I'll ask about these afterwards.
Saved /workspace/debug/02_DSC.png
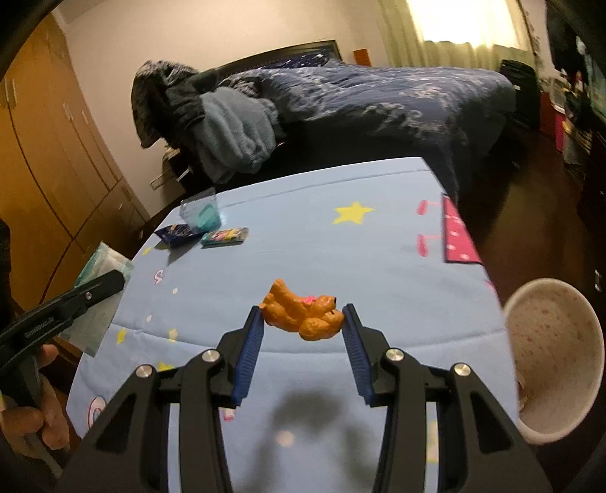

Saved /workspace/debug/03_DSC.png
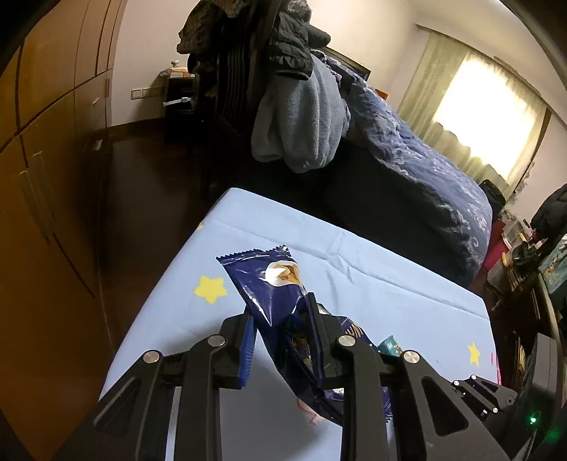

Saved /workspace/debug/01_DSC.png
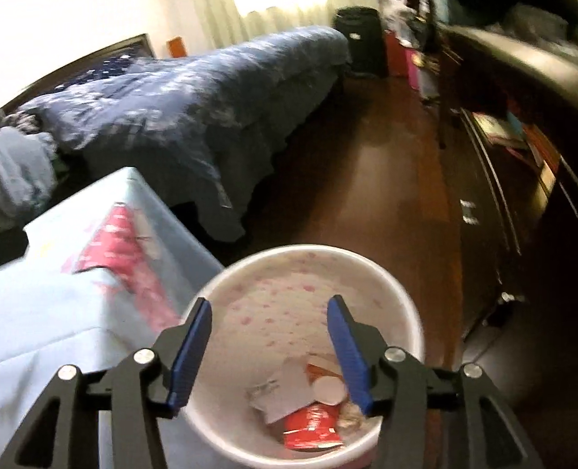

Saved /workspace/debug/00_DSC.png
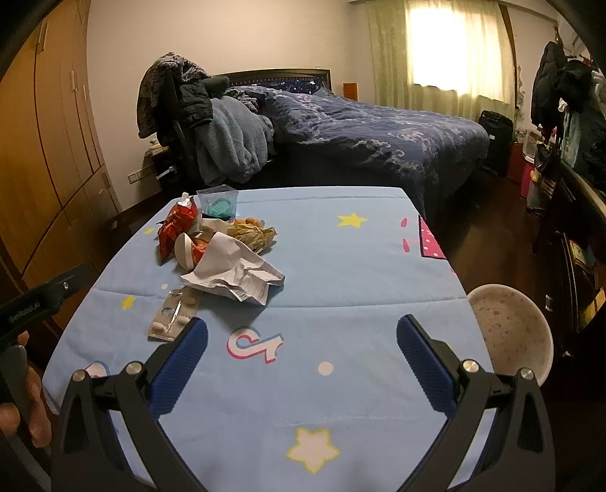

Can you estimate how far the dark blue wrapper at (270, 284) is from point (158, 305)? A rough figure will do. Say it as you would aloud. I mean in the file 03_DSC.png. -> one hundred fourteen millimetres
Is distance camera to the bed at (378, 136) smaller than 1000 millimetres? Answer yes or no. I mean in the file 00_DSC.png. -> yes
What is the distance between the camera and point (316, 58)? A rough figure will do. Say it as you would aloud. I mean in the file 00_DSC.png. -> two thousand two hundred forty-seven millimetres
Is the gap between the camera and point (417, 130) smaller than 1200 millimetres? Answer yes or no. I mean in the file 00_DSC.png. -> yes
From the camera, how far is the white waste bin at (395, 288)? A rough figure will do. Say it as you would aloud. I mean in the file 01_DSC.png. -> two hundred twenty-eight millimetres
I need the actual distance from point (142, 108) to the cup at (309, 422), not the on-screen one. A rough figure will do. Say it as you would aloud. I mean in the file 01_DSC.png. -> seven hundred five millimetres
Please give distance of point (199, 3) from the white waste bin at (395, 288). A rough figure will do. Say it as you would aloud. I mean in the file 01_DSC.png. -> three thousand seven hundred thirty-one millimetres
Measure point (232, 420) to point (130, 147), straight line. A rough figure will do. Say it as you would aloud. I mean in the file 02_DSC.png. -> two thousand two hundred ninety-three millimetres
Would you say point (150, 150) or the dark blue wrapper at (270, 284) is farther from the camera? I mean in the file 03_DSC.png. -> point (150, 150)
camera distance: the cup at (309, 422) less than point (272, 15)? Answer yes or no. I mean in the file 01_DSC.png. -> yes
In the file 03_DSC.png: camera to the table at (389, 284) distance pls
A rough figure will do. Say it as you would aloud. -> two hundred fifty-eight millimetres
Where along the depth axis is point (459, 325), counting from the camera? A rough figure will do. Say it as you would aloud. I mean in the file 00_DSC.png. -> one hundred ninety-six millimetres
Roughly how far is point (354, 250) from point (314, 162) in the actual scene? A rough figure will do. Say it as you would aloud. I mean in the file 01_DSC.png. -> five hundred seventy-one millimetres
